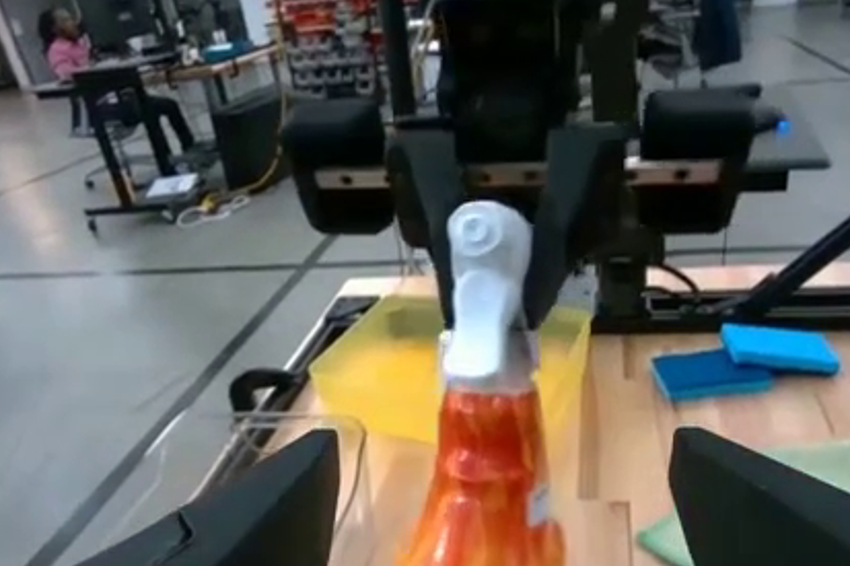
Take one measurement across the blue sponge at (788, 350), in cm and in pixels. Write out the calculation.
True size ≈ 10.5 cm
Edge pixels: (726, 344), (834, 355)
Size in the image = sqrt((834 - 726)^2 + (355 - 344)^2) = 109 px
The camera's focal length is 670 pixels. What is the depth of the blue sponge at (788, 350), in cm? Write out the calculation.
Distance from the camera = focal length * true size / size in the image = 670 * 10.5 / 109 = 64.5 cm
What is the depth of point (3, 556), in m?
1.848
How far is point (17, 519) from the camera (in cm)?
197.1
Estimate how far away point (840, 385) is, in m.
0.652
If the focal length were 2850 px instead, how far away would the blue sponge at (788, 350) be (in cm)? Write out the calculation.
Distance from the camera = focal length * true size / size in the image = 2850 * 10.5 / 109 = 274.5 cm
